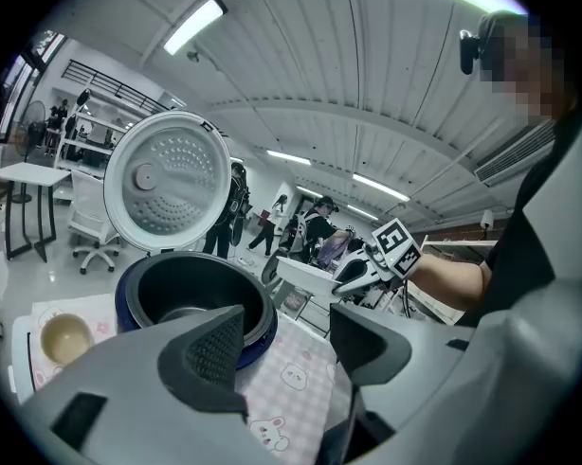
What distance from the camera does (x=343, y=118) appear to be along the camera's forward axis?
160.7 centimetres

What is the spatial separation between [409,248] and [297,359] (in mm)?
452

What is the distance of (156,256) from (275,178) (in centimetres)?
475.4

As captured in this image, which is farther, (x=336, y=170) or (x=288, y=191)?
(x=288, y=191)

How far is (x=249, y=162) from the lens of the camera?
480.2 cm

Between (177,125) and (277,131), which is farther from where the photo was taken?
(277,131)

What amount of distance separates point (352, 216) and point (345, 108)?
11.924 feet

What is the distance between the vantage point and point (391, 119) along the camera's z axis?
4.428 ft

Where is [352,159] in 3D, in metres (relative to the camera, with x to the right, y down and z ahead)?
(1.351, -1.612, 2.858)

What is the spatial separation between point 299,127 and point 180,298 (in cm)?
324.9

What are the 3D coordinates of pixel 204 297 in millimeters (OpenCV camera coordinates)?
(-206, 156, 292)

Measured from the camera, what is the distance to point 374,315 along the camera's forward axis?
0.06 metres

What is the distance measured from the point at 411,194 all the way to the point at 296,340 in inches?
150.26

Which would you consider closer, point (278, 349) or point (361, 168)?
point (278, 349)

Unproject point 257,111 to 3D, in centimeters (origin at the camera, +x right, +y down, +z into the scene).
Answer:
(-60.0, -224.3, 215.6)

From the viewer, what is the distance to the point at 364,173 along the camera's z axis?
3171 millimetres

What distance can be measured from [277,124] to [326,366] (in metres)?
3.66

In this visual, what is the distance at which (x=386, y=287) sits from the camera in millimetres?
255

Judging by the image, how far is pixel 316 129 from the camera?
94.25 inches

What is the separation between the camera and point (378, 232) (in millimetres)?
274

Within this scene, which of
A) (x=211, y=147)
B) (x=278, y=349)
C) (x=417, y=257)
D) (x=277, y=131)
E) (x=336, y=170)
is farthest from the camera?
(x=336, y=170)

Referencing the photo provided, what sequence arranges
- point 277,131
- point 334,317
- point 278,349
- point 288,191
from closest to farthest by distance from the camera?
point 334,317, point 278,349, point 277,131, point 288,191

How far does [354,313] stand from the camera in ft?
0.23
